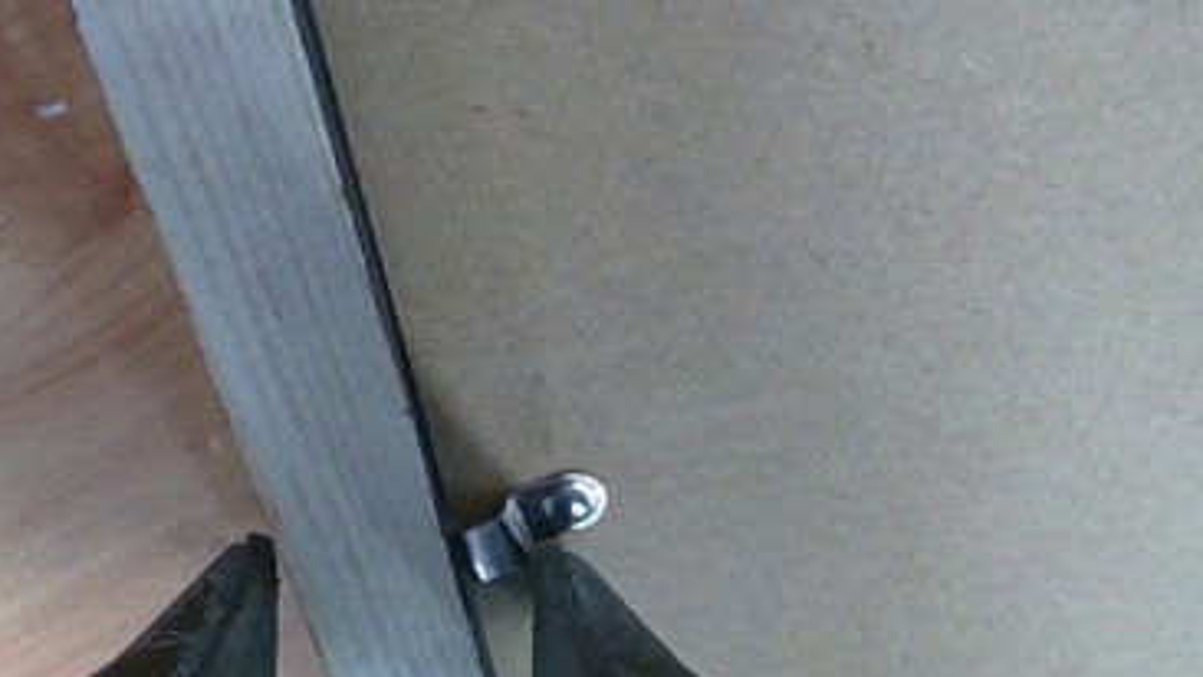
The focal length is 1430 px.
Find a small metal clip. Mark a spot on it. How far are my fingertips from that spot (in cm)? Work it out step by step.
Where the fingertips would meet: pixel (400, 574), depth ≈ 14.9 cm
Small metal clip: pixel (557, 507), depth ≈ 14.9 cm
Forward = object depth - fingertip depth = 14.9 - 14.9 = 0.0 cm
Right of the fingertips ≈ 1.6 cm
Down from the fingertips ≈ -0.7 cm
Total distance = √(forward² + right² + down²) = √(0.0² + 1.6² + (-0.7)²) = 1.7 cm
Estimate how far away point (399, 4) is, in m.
0.118
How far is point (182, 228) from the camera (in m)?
0.118
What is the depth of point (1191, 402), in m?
0.149
